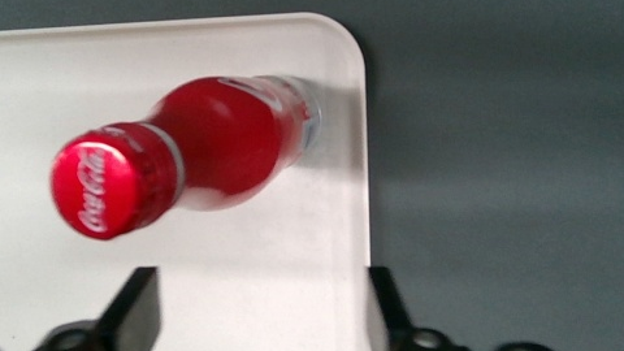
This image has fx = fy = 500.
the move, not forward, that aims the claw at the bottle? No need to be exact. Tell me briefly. Needs 2 cm to the left and 4 cm up to point at the bottle.
